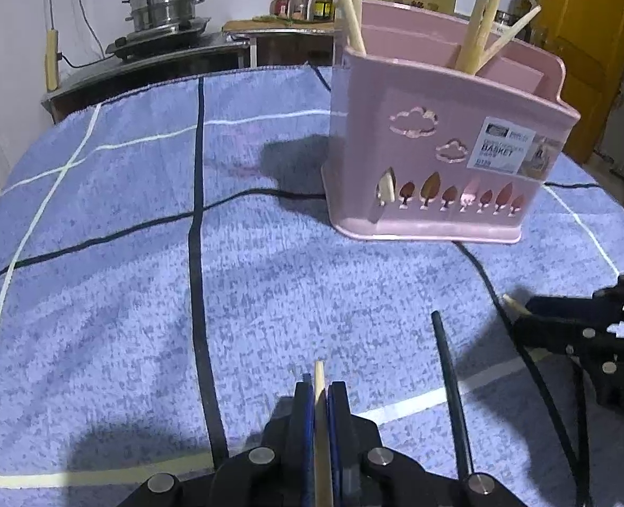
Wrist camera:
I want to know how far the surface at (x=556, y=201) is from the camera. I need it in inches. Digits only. 10.2
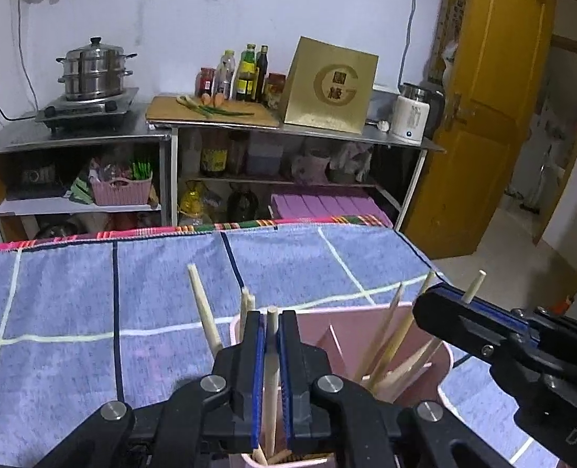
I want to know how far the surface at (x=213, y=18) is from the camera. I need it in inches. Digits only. 44.5
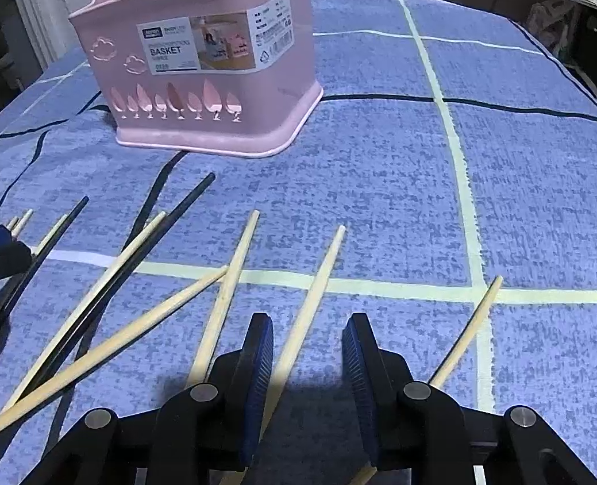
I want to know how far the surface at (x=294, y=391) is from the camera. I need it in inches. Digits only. 4.7
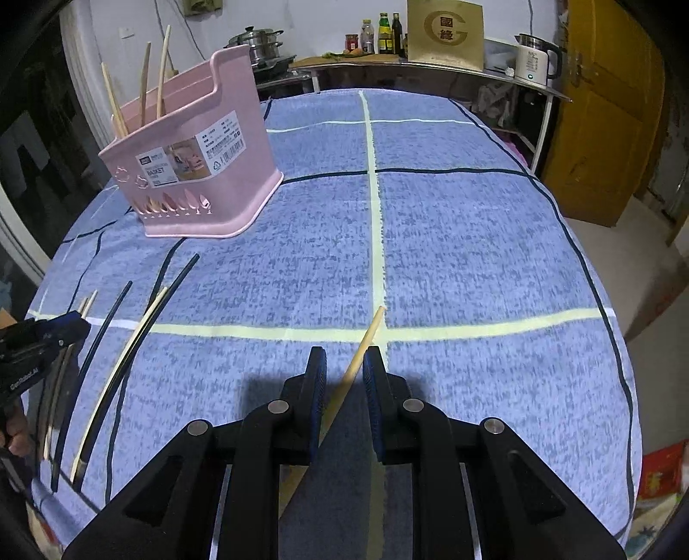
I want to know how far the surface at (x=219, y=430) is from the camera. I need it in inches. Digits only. 2.6
